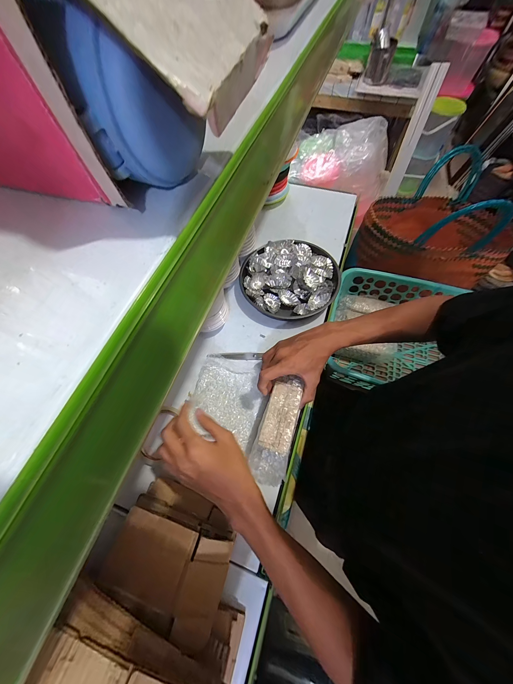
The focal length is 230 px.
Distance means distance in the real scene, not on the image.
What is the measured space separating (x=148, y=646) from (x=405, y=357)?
0.74 meters

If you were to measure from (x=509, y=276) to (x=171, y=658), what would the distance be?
2425 millimetres

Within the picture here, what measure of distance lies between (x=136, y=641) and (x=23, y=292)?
325 mm

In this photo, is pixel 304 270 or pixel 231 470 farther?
pixel 304 270

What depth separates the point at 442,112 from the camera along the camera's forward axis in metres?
1.31

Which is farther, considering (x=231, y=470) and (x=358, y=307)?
(x=358, y=307)

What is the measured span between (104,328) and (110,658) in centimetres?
29.1

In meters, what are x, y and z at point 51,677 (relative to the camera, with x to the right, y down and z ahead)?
(-0.163, 0.268, 0.185)

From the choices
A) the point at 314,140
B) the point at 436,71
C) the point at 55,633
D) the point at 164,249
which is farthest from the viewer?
the point at 314,140

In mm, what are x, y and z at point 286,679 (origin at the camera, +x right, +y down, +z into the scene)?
(71, 799, 549)

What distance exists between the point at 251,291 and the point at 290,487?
0.42m

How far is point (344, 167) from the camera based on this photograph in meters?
0.76

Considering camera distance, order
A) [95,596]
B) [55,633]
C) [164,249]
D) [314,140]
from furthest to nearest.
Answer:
[314,140] → [95,596] → [55,633] → [164,249]

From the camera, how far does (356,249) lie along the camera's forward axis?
702 mm

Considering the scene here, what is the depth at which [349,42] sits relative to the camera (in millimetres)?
1370

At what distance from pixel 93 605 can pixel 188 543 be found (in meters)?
0.09

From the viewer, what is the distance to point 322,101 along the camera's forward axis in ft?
4.86

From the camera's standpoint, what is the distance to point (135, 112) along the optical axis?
0.08m

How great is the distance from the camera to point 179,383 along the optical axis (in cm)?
44.9

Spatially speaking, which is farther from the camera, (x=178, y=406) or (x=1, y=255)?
(x=178, y=406)

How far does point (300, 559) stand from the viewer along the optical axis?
272mm

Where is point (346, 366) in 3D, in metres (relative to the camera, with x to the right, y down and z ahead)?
(0.262, 0.072, 0.672)

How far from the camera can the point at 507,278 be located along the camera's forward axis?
160.6cm
